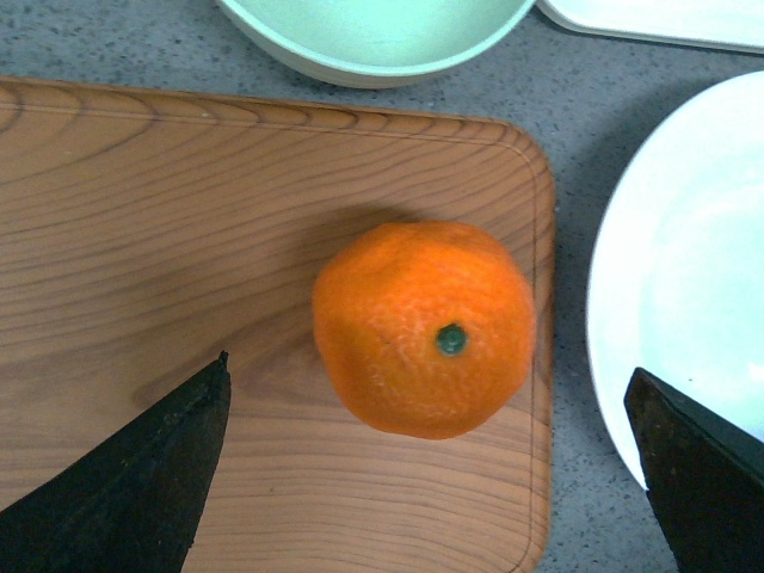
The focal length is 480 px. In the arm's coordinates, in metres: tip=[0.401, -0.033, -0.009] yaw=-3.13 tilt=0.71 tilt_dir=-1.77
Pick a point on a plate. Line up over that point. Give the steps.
Plate: at (694, 264)
Where the gripper would land: (398, 378)
Offset right in the picture ≈ 0.168 m
Offset up in the picture ≈ 0.058 m
Picture right, in the arm's axes = (cos(yaw), sin(yaw)) = (cos(-3.13), sin(-3.13)) = (-1.000, -0.012)
Picture up, in the arm's axes = (-sin(yaw), cos(yaw)) = (0.012, -1.000)
Move = offset right × picture right + offset up × picture up = 0.168 × (-1.000, -0.012) + 0.058 × (0.012, -1.000) = (-0.167, -0.060) m
Target = tip + move = (0.401, -0.033) + (-0.167, -0.060) = (0.234, -0.093) m
Distance to move = √((-0.167)² + (-0.060)²) = 0.177 m
Lined up before the move (within 0.02 m)? 0.177 ≥ 0.02, so no
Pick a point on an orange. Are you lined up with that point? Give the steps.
Orange: at (423, 328)
Where the gripper would land: (398, 378)
Offset right in the picture ≈ 0.006 m
Offset up in the picture ≈ 0.013 m
Picture right, in the arm's axes = (cos(yaw), sin(yaw)) = (cos(-3.13), sin(-3.13)) = (-1.000, -0.012)
Picture up, in the arm's axes = (-sin(yaw), cos(yaw)) = (0.012, -1.000)
Move = offset right × picture right + offset up × picture up = 0.006 × (-1.000, -0.012) + 0.013 × (0.012, -1.000) = (-0.006, -0.013) m
Target = tip + move = (0.401, -0.033) + (-0.006, -0.013) = (0.395, -0.046) m
Distance to move = √((-0.006)² + (-0.013)²) = 0.014 m
Lined up (within 0.02 m)? 0.014 < 0.02, so yes
